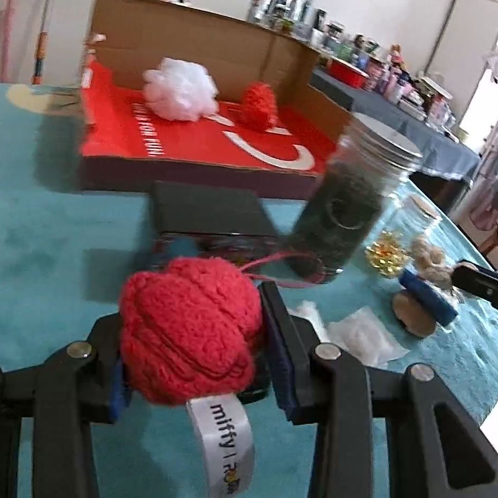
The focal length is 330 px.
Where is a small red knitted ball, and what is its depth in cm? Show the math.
Position in the image: (259, 114)
Edge pixels: (240, 107), (276, 105)
Size in pixels = √((276 - 240)² + (107 - 105)²) = 36 px
True size ≈ 5.3 cm
Distance from the camera = focal length · true size / size in pixels = 330 · 5.3 / 36 = 48.6 cm
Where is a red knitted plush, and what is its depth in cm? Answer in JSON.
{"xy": [191, 319], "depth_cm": 8.6}
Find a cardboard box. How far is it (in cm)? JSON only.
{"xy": [138, 39], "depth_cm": 42.0}
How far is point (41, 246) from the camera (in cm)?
20.1
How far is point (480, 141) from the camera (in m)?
1.521
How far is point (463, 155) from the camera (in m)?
1.242
